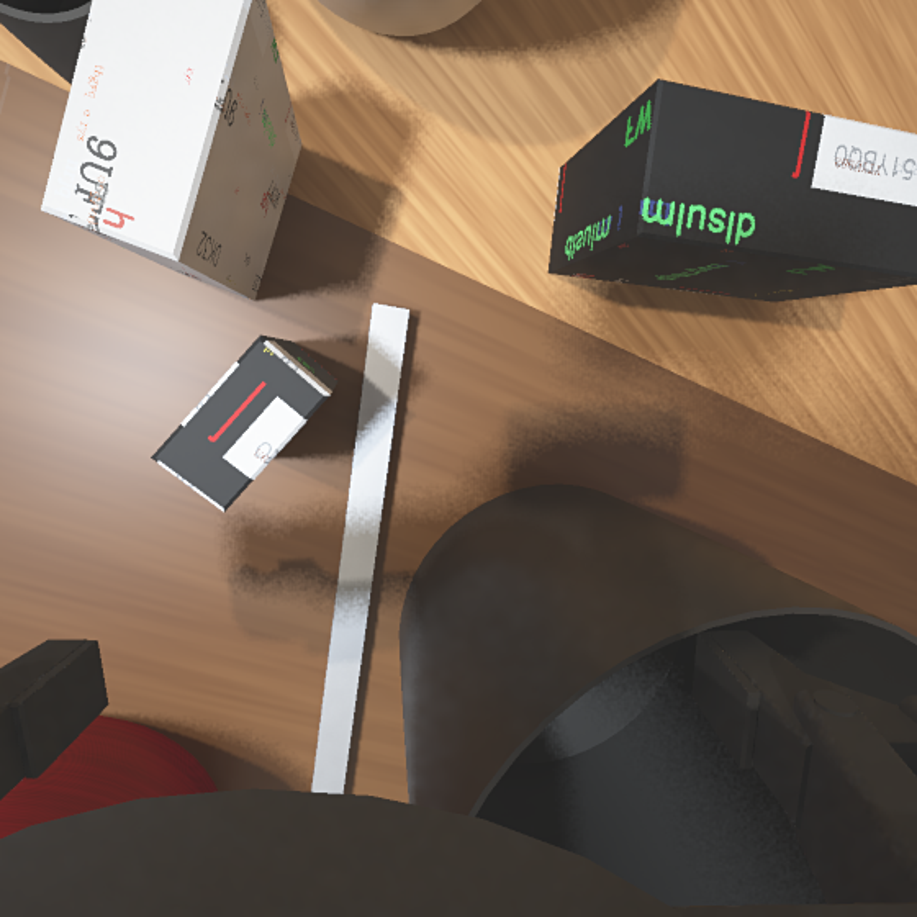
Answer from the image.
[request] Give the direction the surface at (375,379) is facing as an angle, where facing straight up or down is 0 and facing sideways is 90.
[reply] 0 degrees
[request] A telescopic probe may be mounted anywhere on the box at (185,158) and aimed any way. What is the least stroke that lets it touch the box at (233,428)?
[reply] 1.5 cm
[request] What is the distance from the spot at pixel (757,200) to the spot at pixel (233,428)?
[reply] 12.0 cm
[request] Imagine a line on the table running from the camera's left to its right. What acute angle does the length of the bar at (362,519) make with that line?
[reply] 81 degrees
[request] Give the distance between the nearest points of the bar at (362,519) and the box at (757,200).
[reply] 4.6 cm
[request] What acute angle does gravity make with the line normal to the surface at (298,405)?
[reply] 0 degrees
